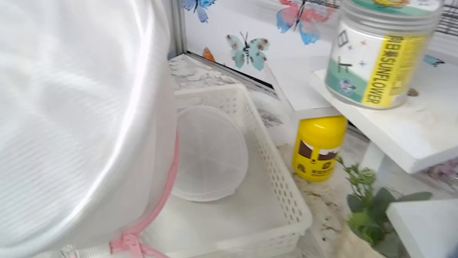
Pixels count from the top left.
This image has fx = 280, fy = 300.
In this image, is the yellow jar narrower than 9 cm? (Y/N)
Y
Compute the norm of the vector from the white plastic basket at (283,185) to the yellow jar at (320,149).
Roughly 7.8 cm
